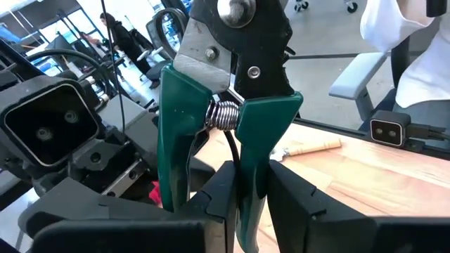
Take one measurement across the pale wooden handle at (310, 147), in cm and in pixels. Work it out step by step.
Actual span ≈ 10.1 cm
Edge pixels: (285, 152), (340, 142)
Span in pixels = √((340 − 285)² + (152 − 142)²) = 56 px
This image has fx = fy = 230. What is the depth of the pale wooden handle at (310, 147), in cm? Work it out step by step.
Distance from the camera = focal length × actual span ÷ span in pixels = 230 × 10.1 ÷ 56 = 41.5 cm
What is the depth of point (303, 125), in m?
0.51
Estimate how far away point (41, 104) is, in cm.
14.4
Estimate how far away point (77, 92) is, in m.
0.16
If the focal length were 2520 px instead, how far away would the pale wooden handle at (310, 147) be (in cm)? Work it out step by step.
Distance from the camera = focal length × actual span ÷ span in pixels = 2520 × 10.1 ÷ 56 = 454.5 cm
